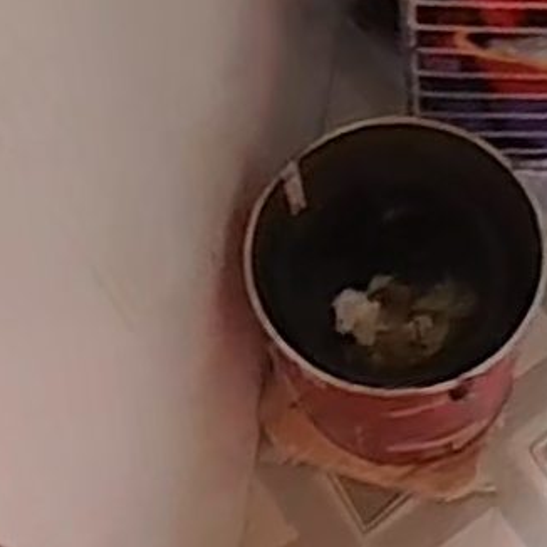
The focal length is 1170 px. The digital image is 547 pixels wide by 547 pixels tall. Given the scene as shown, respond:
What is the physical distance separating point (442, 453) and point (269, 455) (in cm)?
21.2

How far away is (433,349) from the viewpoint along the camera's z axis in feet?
4.333

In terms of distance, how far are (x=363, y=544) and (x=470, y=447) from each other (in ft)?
0.573

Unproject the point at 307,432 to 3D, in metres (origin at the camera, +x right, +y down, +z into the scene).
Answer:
(0.043, 0.192, 1.418)

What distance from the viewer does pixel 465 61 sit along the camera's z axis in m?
1.195

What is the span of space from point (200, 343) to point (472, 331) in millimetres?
313

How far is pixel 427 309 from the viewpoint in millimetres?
1410

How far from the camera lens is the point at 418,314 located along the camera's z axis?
1375 mm

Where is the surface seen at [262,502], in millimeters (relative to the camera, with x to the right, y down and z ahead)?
(-12, 277, 1420)

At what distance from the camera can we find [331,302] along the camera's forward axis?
1.352m

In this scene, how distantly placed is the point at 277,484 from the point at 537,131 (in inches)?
20.72

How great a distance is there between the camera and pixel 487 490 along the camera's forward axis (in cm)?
141.5

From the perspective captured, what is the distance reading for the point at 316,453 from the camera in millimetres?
1420

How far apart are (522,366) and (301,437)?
30.0 cm

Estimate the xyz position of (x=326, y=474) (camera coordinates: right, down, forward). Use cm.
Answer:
(6.5, 24.4, 142.1)

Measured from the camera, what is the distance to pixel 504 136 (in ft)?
4.397

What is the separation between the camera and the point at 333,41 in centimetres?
165.3
